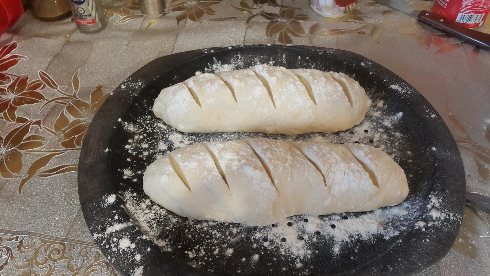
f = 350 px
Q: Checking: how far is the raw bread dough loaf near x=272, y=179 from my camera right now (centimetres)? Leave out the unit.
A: 35.5
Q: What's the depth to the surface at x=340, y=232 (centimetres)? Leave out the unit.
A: 35.6
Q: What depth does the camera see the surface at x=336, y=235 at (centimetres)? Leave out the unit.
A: 35.4
